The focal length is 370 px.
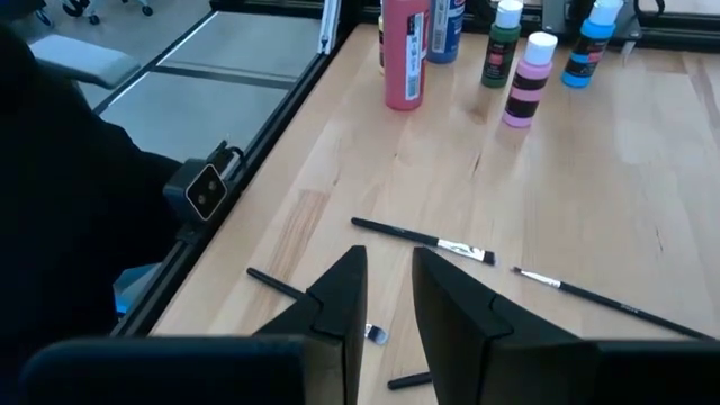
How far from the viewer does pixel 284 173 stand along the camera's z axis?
40.6 centimetres

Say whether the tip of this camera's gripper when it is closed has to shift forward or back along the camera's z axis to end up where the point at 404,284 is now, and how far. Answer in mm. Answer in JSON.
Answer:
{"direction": "forward", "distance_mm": 202}

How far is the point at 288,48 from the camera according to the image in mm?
2265

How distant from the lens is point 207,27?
2.54 metres

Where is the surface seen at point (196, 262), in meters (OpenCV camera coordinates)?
(-0.156, 0.061, 0.351)

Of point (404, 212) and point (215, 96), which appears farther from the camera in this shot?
point (215, 96)

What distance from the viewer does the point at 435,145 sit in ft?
1.37

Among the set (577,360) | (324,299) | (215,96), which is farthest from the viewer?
(215,96)

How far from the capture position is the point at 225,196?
37.2cm

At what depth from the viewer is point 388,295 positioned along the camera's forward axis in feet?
1.00

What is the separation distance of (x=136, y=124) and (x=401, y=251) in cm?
200.0

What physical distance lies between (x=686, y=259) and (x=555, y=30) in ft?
1.16

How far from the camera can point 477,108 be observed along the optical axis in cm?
45.5

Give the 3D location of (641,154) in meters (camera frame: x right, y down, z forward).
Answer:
(0.302, -0.048, 0.386)

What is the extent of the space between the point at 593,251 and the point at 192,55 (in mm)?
2526

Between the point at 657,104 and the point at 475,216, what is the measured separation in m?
0.29

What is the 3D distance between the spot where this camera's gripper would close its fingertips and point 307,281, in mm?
223

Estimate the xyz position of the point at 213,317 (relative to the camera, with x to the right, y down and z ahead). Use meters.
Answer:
(-0.121, 0.099, 0.304)

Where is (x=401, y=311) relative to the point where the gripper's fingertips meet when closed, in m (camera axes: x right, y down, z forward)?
(0.024, 0.072, 0.187)

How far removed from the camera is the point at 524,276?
30.8 centimetres

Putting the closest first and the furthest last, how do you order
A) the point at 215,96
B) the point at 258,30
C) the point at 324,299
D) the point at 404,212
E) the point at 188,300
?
the point at 324,299, the point at 188,300, the point at 404,212, the point at 215,96, the point at 258,30

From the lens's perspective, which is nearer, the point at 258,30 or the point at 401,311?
the point at 401,311

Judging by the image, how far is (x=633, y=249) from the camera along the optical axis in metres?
0.32

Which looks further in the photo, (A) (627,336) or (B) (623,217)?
(B) (623,217)

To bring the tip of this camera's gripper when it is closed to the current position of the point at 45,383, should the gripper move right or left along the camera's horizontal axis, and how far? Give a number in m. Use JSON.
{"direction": "left", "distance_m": 0.040}

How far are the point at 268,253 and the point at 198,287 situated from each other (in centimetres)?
6.7

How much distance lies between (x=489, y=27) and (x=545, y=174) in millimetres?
299
